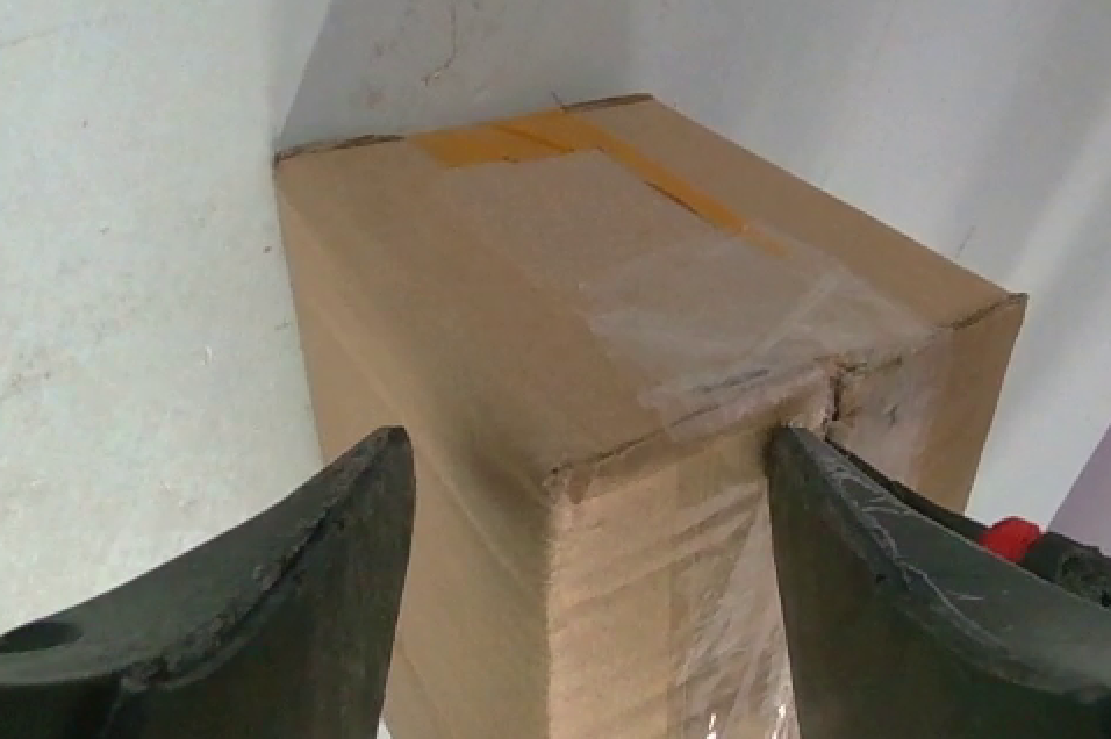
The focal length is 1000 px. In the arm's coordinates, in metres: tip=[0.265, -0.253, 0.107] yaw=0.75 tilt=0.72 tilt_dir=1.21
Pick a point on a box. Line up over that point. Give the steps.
Box: pixel (593, 300)
Going straight down, the gripper lands at: (588, 451)
Gap right in the image ≈ 0.017 m
Gap up in the image ≈ 0.010 m
Image right, in the arm's axes = (cos(yaw), sin(yaw)) = (cos(0.75), sin(0.75)) = (0.732, 0.682)
Image up, in the arm's axes = (-sin(yaw), cos(yaw)) = (-0.682, 0.732)
Move = gap right × image right + gap up × image up = 0.017 × (0.732, 0.682) + 0.010 × (-0.682, 0.732) = (0.006, 0.019) m
Goal = tip + move = (0.265, -0.253) + (0.006, 0.019) = (0.271, -0.234) m
Length of the move = √(0.006² + 0.019²) = 0.01992 m
Already lined up (within 0.02 m)? 0.01992 < 0.02, so yes
